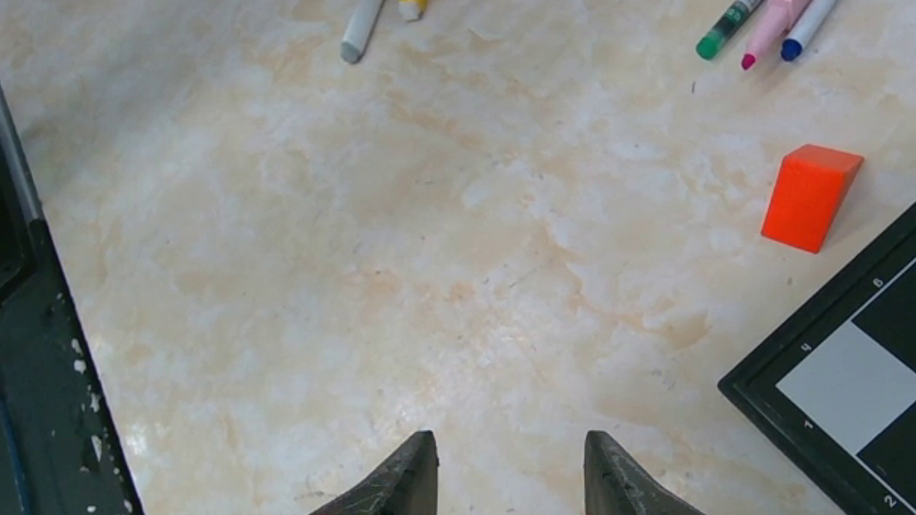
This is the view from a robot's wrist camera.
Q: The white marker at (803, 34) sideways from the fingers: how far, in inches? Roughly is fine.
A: I'd say 5 inches right.
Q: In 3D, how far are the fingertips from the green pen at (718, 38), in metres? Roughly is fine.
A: 0.26 metres from the fingertips.
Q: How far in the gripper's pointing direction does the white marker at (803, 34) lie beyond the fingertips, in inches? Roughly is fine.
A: 9 inches in the pointing direction.
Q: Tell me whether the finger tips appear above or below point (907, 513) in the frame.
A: The finger tips appear above point (907, 513) in the frame.
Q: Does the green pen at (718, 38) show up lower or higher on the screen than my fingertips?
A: In the 2D image, the green pen at (718, 38) appears higher than the fingertips.
